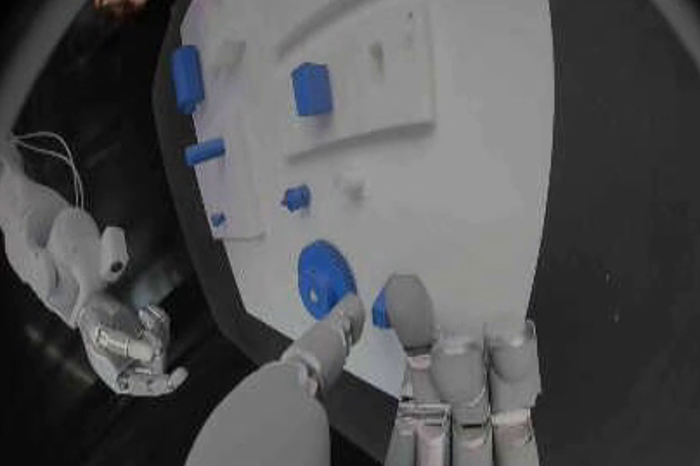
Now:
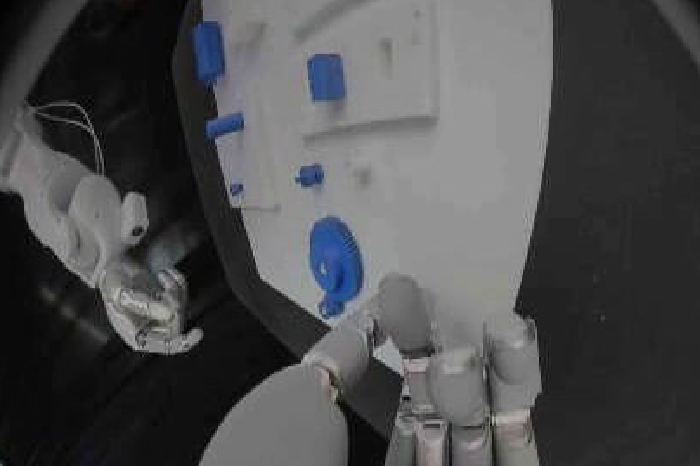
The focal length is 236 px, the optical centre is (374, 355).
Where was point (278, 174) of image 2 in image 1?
[262, 199]
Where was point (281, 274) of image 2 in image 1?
[268, 306]
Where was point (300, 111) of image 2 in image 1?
[285, 130]
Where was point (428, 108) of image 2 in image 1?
[425, 113]
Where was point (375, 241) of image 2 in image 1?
[369, 262]
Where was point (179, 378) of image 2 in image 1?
[167, 419]
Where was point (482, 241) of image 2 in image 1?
[488, 251]
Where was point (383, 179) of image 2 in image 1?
[377, 194]
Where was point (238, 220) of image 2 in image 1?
[221, 252]
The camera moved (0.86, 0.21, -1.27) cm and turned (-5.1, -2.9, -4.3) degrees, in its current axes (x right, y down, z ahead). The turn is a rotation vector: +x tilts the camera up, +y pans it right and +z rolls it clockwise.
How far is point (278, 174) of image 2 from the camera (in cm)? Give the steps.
Same point in image 1: (262, 199)
Lens distortion: too large to triangulate
Depth ≈ 20.1 cm
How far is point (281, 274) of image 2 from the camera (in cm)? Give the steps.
Same point in image 1: (268, 306)
Lens distortion: too large to triangulate
Depth ≈ 31.8 cm
